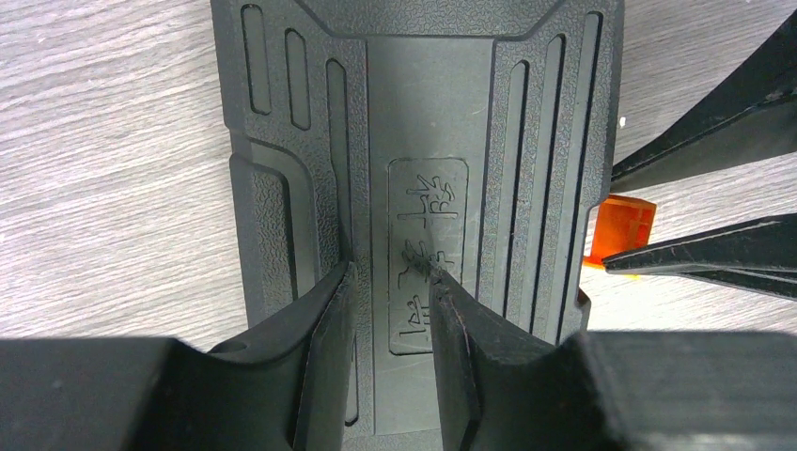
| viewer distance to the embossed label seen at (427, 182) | 0.141 m |
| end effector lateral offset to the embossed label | right 0.013 m |
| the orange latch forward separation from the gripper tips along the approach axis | 0.040 m |
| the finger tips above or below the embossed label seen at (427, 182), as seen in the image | below |
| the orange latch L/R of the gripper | right |
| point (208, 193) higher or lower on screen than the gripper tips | higher |
